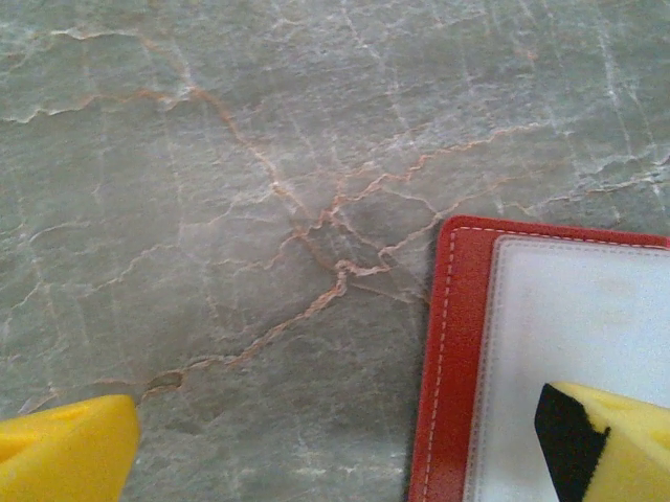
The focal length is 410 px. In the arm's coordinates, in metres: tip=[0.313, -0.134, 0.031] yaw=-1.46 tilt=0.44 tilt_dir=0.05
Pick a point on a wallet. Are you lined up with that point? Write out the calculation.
Wallet: at (538, 303)
Going straight down, the gripper lands at: (334, 376)
Offset right in the picture ≈ 0.055 m
Offset up in the picture ≈ 0.019 m
Picture right, in the arm's axes = (cos(yaw), sin(yaw)) = (cos(-1.46), sin(-1.46)) = (0.111, -0.994)
Picture up, in the arm's axes = (-sin(yaw), cos(yaw)) = (0.994, 0.111)
Move = offset right · picture right + offset up · picture up = 0.055 · (0.111, -0.994) + 0.019 · (0.994, 0.111) = (0.025, -0.053) m
Goal = tip + move = (0.313, -0.134) + (0.025, -0.053) = (0.338, -0.187) m
Distance to move = √(0.025² + (-0.053)²) = 0.059 m
Lined up (within 0.02 m)? 0.059 ≥ 0.02, so no
